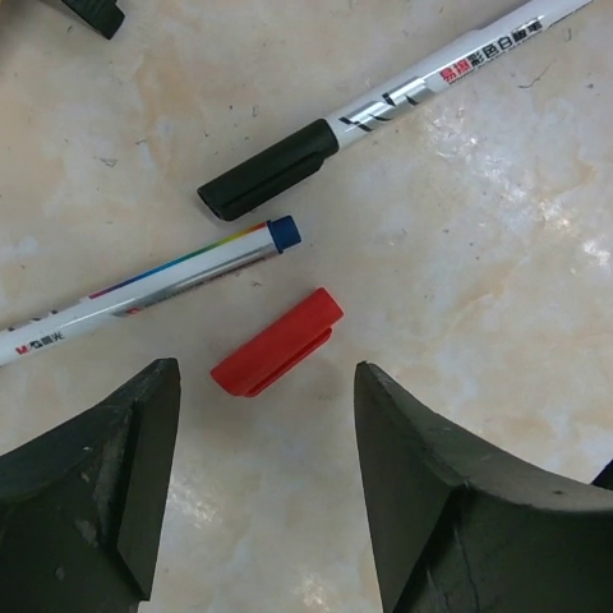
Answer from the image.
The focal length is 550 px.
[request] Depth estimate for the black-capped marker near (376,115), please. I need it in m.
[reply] 0.153
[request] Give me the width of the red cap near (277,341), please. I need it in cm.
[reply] 1.5
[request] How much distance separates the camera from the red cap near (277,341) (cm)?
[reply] 16.4
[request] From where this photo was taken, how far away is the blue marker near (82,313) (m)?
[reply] 0.163
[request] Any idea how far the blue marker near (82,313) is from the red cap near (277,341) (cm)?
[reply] 5.8
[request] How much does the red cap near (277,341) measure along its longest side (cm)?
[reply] 4.3
